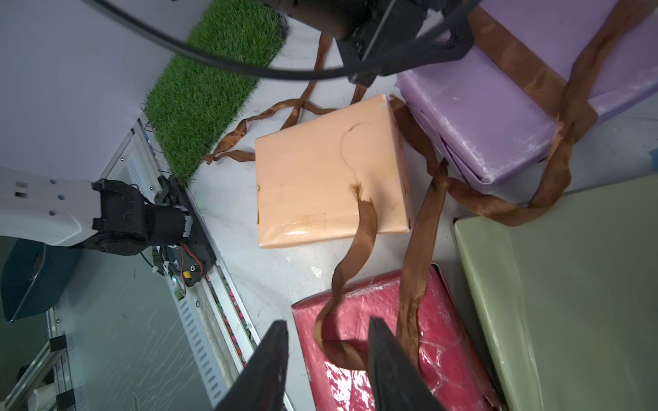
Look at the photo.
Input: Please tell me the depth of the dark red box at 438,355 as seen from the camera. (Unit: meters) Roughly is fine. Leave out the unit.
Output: 0.17
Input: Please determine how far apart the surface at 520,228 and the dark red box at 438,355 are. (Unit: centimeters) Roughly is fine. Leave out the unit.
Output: 10
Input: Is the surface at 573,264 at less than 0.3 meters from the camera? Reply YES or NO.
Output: YES
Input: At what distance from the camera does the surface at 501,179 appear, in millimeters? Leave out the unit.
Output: 169
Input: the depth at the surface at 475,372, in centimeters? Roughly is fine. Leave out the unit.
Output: 16
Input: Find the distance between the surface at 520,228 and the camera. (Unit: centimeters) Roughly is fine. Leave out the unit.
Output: 17
